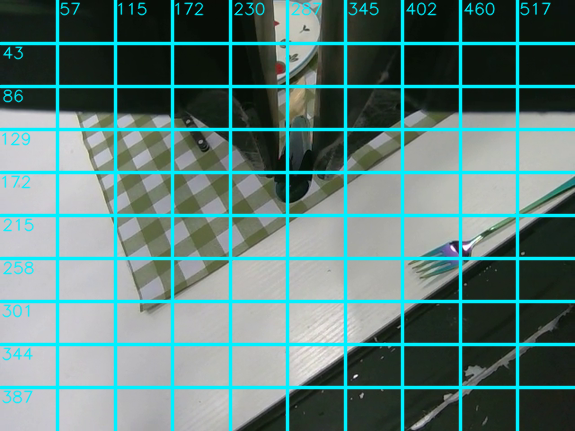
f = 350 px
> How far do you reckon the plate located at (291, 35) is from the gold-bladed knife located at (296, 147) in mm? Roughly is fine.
~449 mm
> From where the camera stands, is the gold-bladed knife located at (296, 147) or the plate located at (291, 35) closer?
the gold-bladed knife
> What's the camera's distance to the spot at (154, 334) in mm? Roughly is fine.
~352 mm
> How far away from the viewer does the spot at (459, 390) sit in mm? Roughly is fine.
~267 mm
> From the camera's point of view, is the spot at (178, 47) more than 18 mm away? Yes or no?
yes
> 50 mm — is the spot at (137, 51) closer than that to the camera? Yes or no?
yes
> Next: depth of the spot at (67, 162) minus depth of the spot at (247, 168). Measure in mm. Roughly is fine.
~90 mm
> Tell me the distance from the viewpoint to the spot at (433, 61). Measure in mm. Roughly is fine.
~30 mm
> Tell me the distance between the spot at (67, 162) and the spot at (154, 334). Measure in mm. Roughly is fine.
~321 mm
